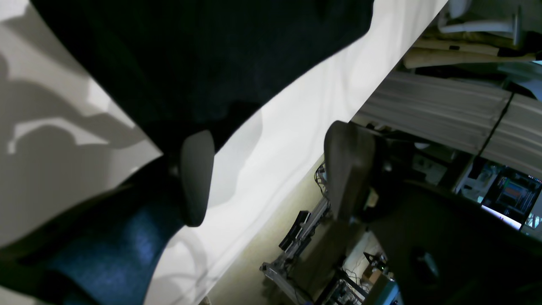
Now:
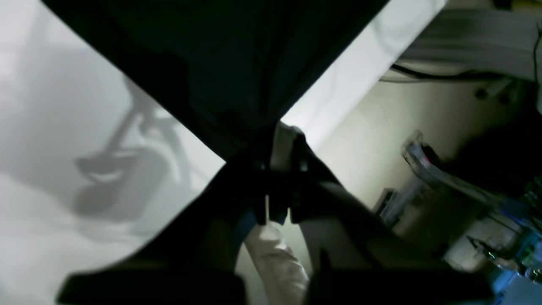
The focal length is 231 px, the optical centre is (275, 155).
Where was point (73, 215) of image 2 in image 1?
out of view
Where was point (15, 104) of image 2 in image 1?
out of view
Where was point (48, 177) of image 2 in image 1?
out of view
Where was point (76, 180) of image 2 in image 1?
out of view
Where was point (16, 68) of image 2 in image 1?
out of view
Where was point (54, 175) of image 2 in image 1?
out of view
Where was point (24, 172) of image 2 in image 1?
out of view
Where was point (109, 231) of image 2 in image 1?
out of view
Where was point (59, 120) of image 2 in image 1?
out of view
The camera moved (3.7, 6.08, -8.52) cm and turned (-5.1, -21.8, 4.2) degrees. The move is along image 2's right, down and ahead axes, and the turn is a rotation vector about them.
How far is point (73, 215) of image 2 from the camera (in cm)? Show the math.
In image 1: out of view, so can't triangulate
Depth by eye ≈ 22.0 cm
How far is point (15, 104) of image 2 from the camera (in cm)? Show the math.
In image 1: out of view, so can't triangulate
Depth by eye ≈ 17.0 cm
